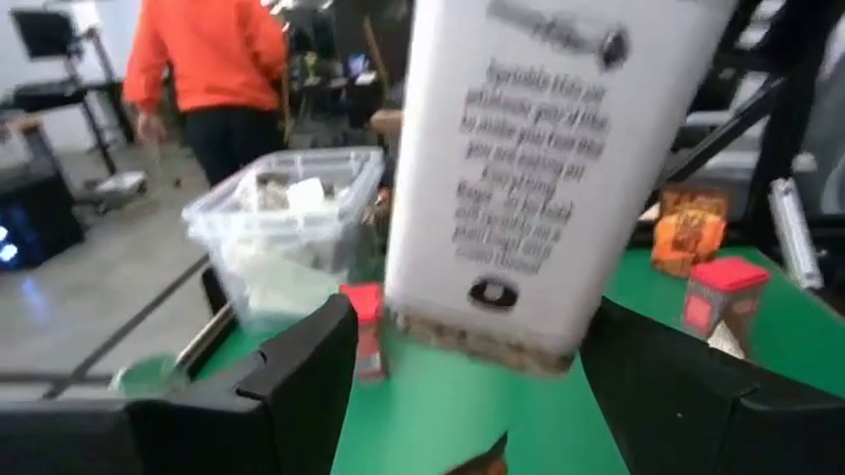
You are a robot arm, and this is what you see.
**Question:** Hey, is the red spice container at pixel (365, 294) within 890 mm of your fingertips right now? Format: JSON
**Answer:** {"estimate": true}

